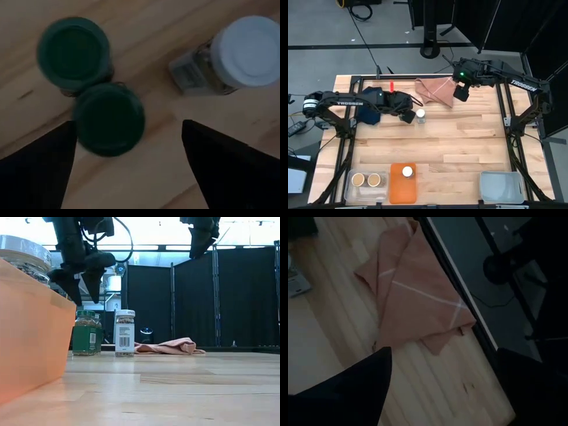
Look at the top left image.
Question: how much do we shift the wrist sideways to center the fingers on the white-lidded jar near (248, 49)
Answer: Something like 7.5 centimetres to the right.

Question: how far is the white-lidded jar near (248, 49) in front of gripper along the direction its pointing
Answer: 3.5 centimetres more.

